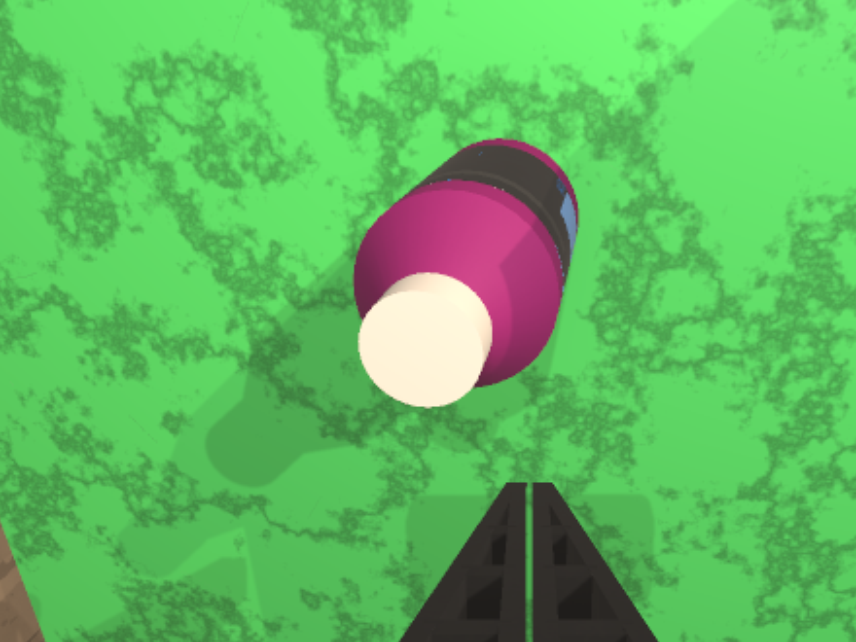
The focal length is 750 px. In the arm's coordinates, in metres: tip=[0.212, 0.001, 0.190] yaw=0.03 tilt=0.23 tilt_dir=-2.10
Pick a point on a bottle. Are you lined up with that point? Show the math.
Bottle: pixel (465, 273)
Going straight down, the gripper lands at: (582, 251)
Error right in the image ≈ -0.023 m
Error up in the image ≈ 0.027 m, after correcting for the viewing angle (in raw pixels, the point is below the landing spot)
Image right, in the arm's axes = (cos(yaw), sin(yaw)) = (cos(0.03), sin(0.03)) = (1.000, 0.030)
Image up, in the arm's axes = (-sin(yaw), cos(yaw)) = (-0.030, 1.000)
Move = error right × image right + error up × image up = -0.023 × (1.000, 0.030) + 0.027 × (-0.030, 1.000) = (-0.024, 0.026) m
New position = tip + move = (0.212, 0.001) + (-0.024, 0.026) = (0.188, 0.027) m
Length of the move = √((-0.024)² + 0.026²) = 0.035 m
Lined up (within 0.02 m)? 0.035 ≥ 0.02, so no
